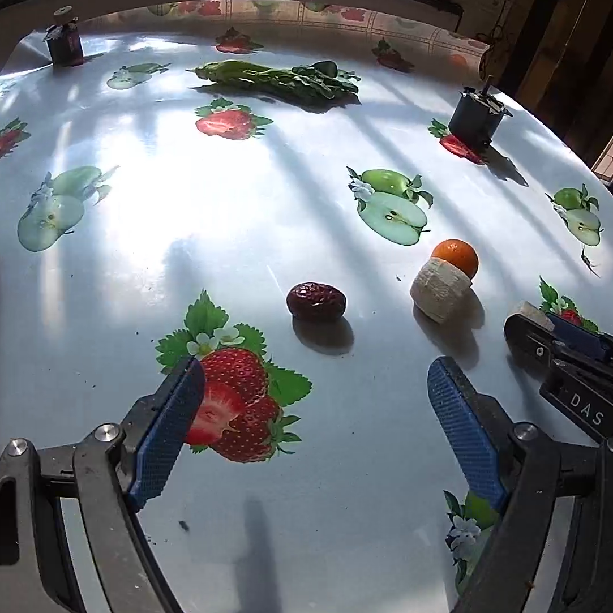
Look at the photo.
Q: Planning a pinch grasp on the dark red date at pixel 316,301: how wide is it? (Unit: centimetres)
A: 2.3cm
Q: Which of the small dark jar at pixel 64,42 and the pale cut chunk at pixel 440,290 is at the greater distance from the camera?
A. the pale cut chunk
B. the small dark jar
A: B
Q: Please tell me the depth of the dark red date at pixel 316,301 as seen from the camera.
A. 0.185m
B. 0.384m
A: A
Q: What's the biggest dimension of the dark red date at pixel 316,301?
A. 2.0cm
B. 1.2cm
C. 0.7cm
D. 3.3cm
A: D
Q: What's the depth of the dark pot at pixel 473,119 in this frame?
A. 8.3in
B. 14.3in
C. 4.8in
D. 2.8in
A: B
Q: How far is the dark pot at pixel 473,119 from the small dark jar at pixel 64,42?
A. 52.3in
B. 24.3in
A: B
